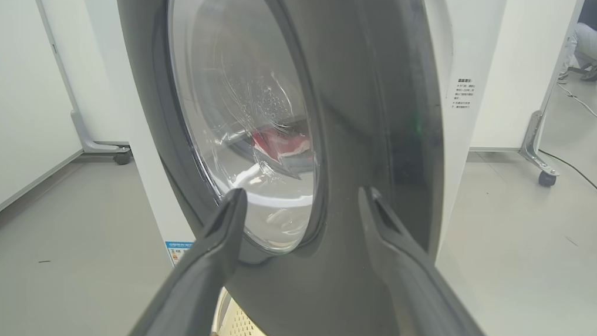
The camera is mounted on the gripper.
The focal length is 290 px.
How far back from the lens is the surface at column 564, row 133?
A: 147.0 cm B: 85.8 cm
A
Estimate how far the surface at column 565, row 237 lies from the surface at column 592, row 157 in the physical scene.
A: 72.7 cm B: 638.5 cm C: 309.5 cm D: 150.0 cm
A
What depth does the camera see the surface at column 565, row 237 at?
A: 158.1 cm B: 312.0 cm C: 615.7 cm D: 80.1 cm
D
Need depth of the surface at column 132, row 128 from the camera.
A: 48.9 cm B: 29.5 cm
A
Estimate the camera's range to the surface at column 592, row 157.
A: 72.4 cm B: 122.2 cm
B
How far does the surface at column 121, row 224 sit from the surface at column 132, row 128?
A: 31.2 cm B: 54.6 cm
B
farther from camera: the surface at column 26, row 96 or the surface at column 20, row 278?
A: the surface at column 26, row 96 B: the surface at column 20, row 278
A
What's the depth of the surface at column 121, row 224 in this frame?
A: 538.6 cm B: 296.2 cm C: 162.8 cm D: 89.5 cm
D
